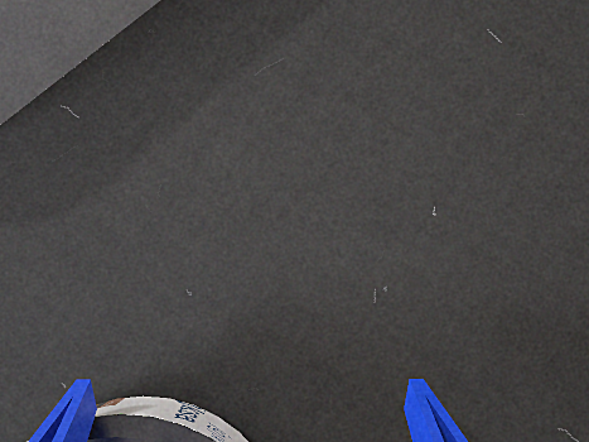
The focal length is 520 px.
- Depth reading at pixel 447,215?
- around 16.8 cm
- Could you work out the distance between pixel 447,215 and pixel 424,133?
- around 2.7 cm
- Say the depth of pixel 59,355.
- around 15.1 cm
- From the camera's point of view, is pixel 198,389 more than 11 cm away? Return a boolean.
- true
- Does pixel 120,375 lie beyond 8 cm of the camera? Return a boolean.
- true
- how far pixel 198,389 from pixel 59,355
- around 4.2 cm
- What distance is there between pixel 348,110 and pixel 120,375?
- around 10.8 cm
